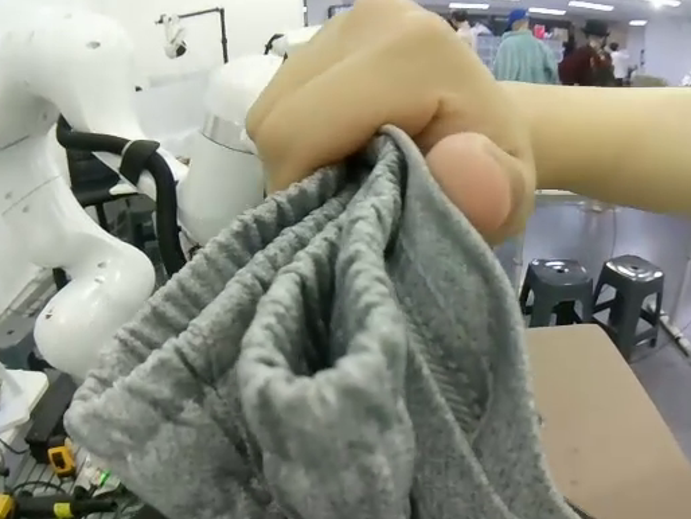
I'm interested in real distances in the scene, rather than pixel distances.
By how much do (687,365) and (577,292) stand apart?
73.6 centimetres

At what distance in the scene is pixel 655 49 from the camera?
191.48 inches

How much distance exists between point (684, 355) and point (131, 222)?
3402 millimetres

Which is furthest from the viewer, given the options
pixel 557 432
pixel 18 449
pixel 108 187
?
pixel 108 187

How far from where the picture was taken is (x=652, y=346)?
6.823 ft

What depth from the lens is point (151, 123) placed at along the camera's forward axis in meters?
2.224

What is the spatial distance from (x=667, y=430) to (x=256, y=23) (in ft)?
12.501

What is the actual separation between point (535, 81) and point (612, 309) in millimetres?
2049

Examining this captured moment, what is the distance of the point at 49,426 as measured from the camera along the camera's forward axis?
79.8 cm

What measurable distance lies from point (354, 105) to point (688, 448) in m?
2.043

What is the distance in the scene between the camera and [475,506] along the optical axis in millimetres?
76

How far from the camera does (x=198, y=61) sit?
224.9 cm

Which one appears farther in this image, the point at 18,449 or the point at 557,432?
the point at 18,449

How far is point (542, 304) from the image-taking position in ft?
6.497

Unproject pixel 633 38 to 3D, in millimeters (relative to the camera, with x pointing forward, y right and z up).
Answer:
(4878, 3529, 2793)

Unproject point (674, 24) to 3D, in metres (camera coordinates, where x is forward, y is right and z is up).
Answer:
(4.685, 4.118, 3.045)

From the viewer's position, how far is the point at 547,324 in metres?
2.007

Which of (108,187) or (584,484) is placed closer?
(584,484)

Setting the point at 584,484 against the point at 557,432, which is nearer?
the point at 584,484

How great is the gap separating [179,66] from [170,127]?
32.5 centimetres

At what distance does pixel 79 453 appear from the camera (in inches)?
31.61

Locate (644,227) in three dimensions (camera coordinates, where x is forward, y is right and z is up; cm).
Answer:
(337.5, 237.1, 26.6)

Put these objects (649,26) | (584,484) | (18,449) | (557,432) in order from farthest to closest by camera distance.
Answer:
(649,26) → (18,449) → (557,432) → (584,484)
